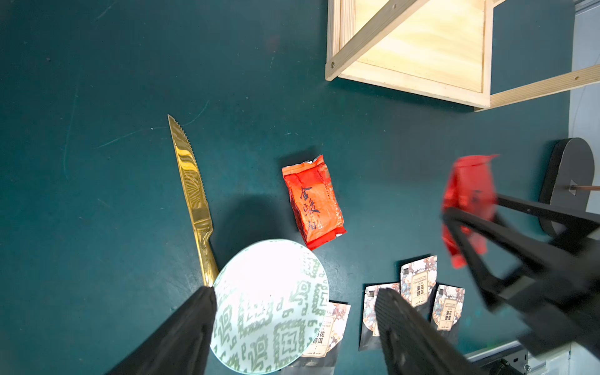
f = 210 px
- If you flipped this picture across its vertical axis, on which side of the gold serrated knife at column 194, row 194 would the packet at column 319, row 219 be: left or right?
A. right
B. left
- B
- If the arm swaps the places of the gold serrated knife at column 194, row 194 and the packet at column 319, row 219, which way does the packet at column 319, row 219 travel in the image, left or right?
A. left
B. right
- A
